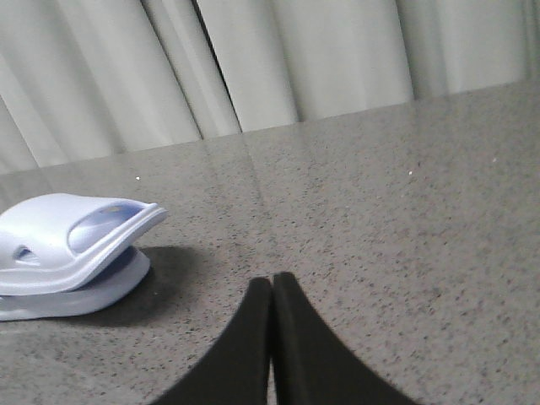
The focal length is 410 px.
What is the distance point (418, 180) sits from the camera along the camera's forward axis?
388 mm

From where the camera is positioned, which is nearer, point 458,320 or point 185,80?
point 458,320

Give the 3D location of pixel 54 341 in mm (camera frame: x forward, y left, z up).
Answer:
(326, 171, -115)

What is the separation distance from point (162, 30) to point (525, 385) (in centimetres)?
60.8

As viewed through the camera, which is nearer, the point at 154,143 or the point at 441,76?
the point at 441,76

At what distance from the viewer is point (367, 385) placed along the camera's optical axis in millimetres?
66

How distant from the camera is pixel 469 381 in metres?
0.208

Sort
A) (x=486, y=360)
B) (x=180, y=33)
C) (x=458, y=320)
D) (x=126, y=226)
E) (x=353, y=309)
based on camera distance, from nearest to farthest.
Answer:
(x=486, y=360) < (x=458, y=320) < (x=353, y=309) < (x=126, y=226) < (x=180, y=33)

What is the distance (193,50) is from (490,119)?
40.6 cm

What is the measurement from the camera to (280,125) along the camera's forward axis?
0.639 m

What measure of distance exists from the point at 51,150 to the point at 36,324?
51.9 centimetres

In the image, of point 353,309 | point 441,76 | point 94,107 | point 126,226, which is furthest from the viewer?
point 94,107

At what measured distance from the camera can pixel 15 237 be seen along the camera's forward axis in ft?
1.005

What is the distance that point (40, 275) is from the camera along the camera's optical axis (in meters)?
0.297

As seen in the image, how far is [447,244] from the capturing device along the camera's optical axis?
30.1cm

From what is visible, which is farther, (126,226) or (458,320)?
(126,226)

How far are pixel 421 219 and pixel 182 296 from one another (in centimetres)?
20.2

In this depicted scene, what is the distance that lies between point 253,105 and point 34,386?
457mm

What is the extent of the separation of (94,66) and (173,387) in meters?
0.726

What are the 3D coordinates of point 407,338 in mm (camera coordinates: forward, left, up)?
(240, -77, -84)

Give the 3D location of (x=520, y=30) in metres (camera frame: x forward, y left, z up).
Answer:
(0.505, -0.299, 0.198)

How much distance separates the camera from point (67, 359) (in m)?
0.303

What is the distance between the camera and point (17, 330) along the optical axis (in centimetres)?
35.2
